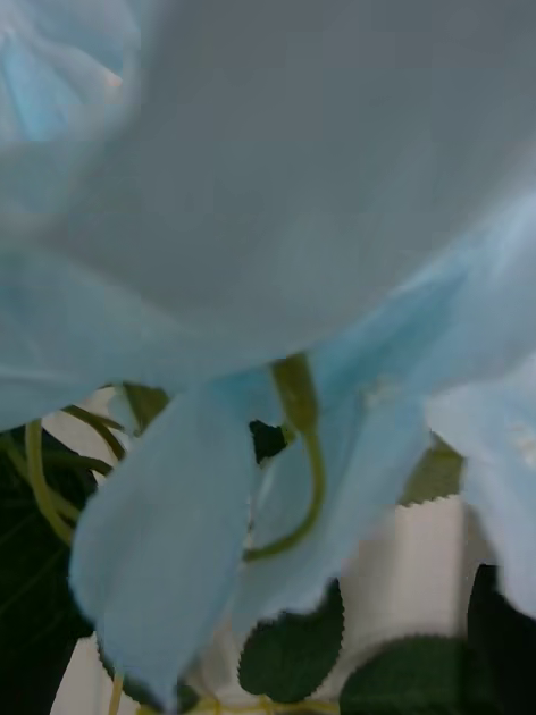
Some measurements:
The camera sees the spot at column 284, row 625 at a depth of 15 centimetres.
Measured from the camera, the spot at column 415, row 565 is 15 centimetres away.
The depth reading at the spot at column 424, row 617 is 15 centimetres.
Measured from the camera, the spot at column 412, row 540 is 15 centimetres away.
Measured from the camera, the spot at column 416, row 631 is 15 centimetres away.
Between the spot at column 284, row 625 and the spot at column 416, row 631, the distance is 5 centimetres.
